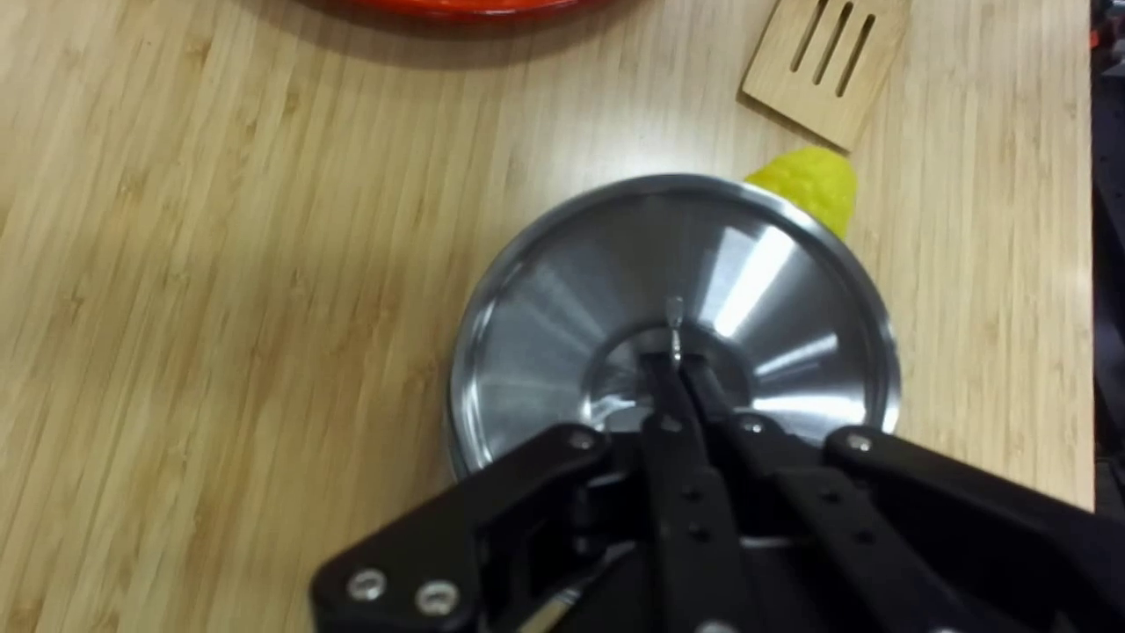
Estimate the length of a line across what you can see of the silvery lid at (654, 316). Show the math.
True size: about 11.1 cm
Endpoints: (457, 335), (878, 296)
Apparent size = sqrt((878 - 457)^2 + (335 - 296)^2) = 423 px
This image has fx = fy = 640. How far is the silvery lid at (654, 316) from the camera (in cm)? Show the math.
Depth = focal length * true size / apparent size = 640 * 11.1 / 423 = 16.8 cm
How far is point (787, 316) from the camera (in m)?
0.171
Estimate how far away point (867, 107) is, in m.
0.292
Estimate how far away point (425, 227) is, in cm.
25.3
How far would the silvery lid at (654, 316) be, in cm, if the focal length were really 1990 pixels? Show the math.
Depth = focal length * true size / apparent size = 1990 * 11.1 / 423 = 52.2 cm
